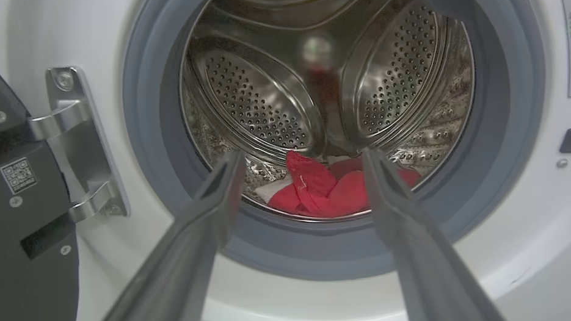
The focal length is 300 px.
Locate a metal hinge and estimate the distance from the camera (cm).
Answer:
(77, 141), 26.0 cm

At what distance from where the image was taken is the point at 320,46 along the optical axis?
570 mm

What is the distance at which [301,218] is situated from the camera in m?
0.39

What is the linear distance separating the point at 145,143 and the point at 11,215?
0.317ft

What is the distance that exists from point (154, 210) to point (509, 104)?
12.77 inches

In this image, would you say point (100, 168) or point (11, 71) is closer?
point (11, 71)

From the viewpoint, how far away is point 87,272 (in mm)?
323

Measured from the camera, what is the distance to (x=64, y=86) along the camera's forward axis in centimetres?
23.7

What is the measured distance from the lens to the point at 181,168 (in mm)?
295

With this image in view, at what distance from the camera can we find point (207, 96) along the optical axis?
2.156ft

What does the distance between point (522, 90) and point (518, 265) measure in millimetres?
191

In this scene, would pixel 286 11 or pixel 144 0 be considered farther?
pixel 286 11

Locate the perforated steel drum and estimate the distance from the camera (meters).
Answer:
[312, 50], 0.575 meters

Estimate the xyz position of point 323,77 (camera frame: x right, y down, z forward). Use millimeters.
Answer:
(77, -170, 605)

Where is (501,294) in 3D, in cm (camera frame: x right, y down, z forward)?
(22.5, 14.1, 30.1)

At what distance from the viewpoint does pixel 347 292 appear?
1.135ft

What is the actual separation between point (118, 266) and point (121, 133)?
5.76 inches

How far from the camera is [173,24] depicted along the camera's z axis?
20.9 centimetres

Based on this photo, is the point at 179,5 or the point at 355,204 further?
the point at 355,204
